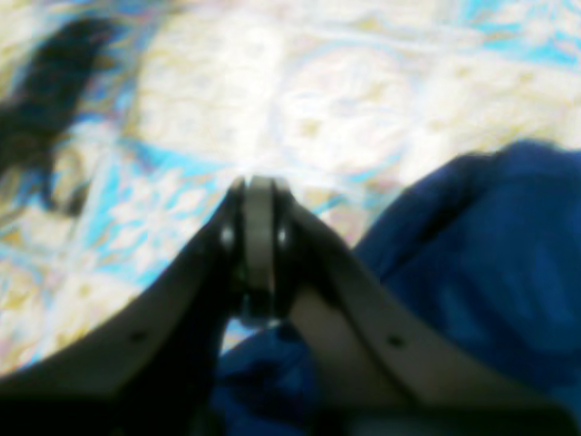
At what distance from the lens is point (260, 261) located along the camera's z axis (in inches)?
3.66

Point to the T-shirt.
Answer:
(511,261)

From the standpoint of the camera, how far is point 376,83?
0.662ft

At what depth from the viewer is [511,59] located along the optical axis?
0.199 metres

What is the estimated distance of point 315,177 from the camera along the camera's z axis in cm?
19.9

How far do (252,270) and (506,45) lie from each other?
207 mm

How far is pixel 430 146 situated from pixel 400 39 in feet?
0.221

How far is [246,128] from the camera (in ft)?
0.672

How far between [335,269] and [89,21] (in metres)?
0.258

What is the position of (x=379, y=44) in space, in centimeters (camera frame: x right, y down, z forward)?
(5.3, -10.4, 20.4)

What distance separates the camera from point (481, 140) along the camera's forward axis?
0.640 ft

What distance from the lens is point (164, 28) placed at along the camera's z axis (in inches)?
8.49

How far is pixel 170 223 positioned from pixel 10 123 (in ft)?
0.468

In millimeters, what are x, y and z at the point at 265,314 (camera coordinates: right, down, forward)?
(-8, 28, 97)

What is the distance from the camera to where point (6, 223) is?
21.2 cm
